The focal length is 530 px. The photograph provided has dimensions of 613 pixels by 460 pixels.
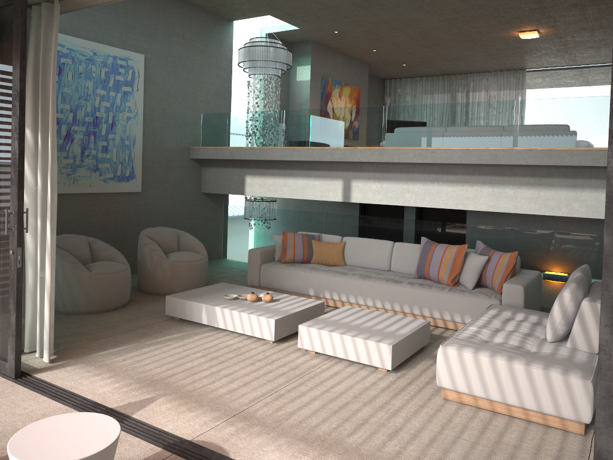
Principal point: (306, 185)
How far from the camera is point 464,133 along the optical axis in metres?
6.56

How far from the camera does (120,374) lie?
4118 mm

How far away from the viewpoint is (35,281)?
177 inches

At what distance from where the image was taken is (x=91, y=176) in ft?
23.7

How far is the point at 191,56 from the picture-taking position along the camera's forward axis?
875 cm

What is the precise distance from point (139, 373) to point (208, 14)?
659cm

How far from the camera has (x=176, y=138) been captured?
337 inches

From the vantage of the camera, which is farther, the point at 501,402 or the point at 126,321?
the point at 126,321

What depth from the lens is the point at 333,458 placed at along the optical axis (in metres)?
3.00

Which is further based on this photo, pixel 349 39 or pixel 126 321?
pixel 349 39

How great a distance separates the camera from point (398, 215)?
29.7ft

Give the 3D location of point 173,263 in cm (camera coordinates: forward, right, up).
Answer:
(666, -167, -98)

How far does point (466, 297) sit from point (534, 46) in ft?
23.9

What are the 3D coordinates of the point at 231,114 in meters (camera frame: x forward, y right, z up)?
(8.58, -1.21, 1.15)

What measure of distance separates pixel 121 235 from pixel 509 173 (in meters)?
5.39

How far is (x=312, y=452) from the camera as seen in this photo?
10.0 feet

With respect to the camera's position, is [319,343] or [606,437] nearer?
[606,437]

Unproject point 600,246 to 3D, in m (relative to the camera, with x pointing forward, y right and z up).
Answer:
(6.28, 3.49, -0.72)

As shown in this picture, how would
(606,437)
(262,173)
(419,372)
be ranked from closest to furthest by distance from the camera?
(606,437) → (419,372) → (262,173)

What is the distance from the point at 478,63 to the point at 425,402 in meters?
10.4

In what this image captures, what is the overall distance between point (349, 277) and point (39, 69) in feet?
12.6

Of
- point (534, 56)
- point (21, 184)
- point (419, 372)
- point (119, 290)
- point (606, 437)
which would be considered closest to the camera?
point (606, 437)

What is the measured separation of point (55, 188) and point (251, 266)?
3.10 metres
